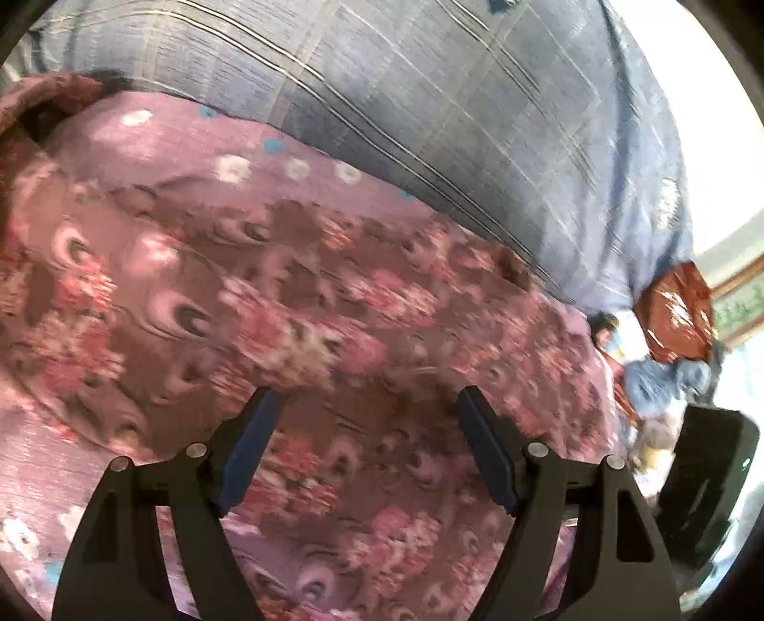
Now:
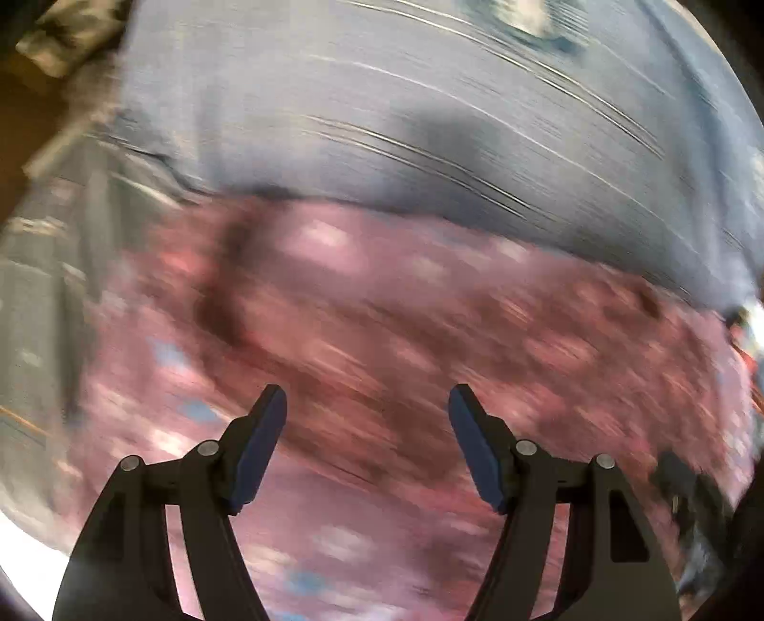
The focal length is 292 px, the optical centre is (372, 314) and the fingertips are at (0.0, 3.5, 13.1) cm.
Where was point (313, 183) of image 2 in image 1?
[159, 76]
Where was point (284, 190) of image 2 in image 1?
[126, 80]
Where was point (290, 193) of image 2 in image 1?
[130, 84]
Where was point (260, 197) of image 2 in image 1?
[96, 80]
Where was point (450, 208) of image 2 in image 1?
[295, 122]
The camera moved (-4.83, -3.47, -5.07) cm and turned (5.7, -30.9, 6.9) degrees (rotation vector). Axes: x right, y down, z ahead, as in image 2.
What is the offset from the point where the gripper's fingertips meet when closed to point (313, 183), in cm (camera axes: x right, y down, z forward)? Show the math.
Same point in image 1: (159, 76)
Lens distortion: too large to triangulate
Estimated depth ≈ 28.2 cm
Right of the camera ≈ -6.2 cm
Down from the camera ≈ -13.8 cm
From the fingertips = (right, down, depth) − fingertips = (-6.2, -13.8, 28.2) − (0.0, 3.5, 13.1) = (-6.2, -17.3, 15.1) cm
Would closing now pinch that exact spot? no
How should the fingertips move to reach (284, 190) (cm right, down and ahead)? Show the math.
Same point in image 1: (126, 80)
Lens distortion: too large to triangulate
Estimated depth ≈ 28.9 cm
Right of the camera ≈ -9.7 cm
Down from the camera ≈ -13.6 cm
From the fingertips = (right, down, depth) − fingertips = (-9.7, -13.6, 28.9) − (0.0, 3.5, 13.1) = (-9.7, -17.1, 15.8) cm
Would closing now pinch that exact spot? no
